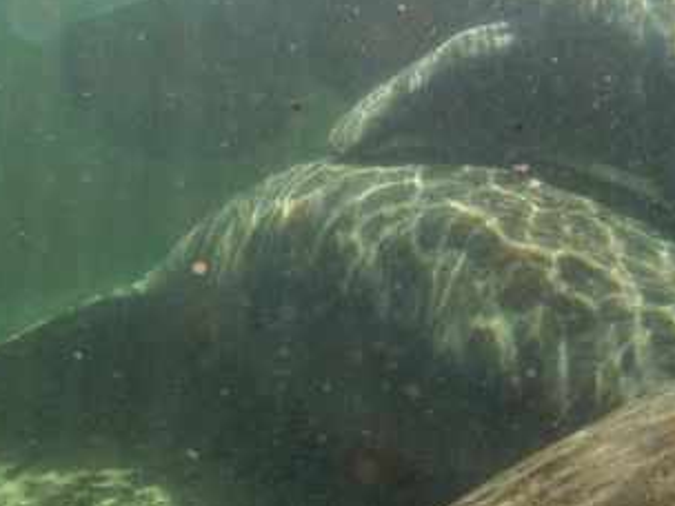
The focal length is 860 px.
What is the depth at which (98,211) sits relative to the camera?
45.3 ft

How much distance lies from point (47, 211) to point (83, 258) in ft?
3.61

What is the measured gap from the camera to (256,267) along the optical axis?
6292 millimetres

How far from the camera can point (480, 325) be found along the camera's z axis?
15.4 ft

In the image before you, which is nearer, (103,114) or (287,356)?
(287,356)

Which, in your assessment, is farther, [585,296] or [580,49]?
[580,49]

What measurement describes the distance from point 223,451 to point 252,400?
0.43 m

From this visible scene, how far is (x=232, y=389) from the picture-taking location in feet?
22.6

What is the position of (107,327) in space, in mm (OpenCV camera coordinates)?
(-2050, 656, 7786)

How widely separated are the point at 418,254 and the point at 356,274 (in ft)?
1.55

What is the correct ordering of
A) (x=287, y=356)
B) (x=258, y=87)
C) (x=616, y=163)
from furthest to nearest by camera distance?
1. (x=258, y=87)
2. (x=616, y=163)
3. (x=287, y=356)

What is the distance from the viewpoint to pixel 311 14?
997 centimetres

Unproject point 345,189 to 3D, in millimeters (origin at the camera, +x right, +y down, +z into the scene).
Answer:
(57, -458, 6141)

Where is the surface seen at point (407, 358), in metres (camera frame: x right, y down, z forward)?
(0.40, 0.60, 4.98)

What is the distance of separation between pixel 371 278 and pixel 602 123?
2792 millimetres

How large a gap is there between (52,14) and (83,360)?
2149cm

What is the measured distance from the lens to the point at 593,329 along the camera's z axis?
4474mm

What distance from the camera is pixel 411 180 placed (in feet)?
19.9

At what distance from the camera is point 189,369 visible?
7.39 m

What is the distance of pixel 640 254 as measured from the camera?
5.21 meters

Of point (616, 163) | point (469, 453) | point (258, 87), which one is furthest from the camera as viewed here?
point (258, 87)

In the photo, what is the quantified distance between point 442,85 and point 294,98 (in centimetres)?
543
